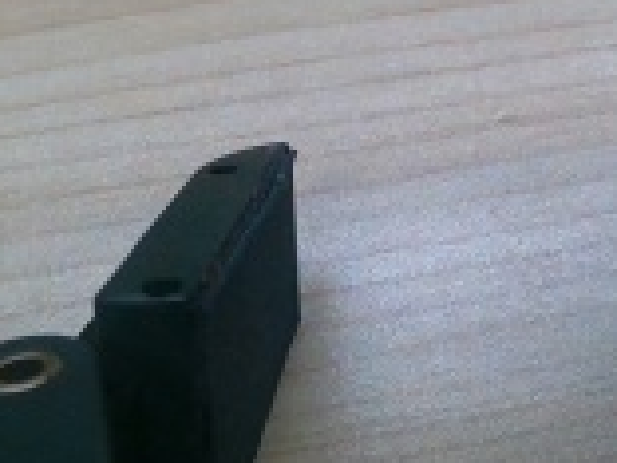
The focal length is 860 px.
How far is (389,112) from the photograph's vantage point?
4.77 inches

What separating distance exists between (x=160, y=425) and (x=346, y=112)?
0.206 feet

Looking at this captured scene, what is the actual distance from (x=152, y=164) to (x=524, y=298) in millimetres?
54

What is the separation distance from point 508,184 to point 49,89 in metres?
0.068

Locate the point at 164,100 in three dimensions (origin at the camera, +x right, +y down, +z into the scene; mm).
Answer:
(-20, -19, 127)

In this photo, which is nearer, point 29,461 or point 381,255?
point 29,461

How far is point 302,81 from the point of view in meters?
0.125

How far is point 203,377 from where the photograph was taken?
69mm

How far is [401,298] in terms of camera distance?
0.357 ft

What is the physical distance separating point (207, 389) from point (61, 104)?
7.2cm

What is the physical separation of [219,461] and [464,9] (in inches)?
3.24

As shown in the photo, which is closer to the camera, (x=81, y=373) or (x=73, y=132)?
(x=81, y=373)

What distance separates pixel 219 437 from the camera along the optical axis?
2.83 inches

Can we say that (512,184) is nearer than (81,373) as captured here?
No

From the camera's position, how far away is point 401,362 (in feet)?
0.345

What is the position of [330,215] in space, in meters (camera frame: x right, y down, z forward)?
(0.003, -0.002, 0.115)

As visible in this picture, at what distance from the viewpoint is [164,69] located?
0.424 ft

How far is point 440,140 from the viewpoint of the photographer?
0.118 m

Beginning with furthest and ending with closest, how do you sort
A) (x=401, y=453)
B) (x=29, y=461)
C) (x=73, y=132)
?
(x=73, y=132)
(x=401, y=453)
(x=29, y=461)

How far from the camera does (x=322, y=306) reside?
0.360 feet

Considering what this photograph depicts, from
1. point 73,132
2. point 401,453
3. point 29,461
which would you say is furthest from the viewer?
point 73,132

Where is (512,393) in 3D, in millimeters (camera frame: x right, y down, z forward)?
(24, 19, 101)
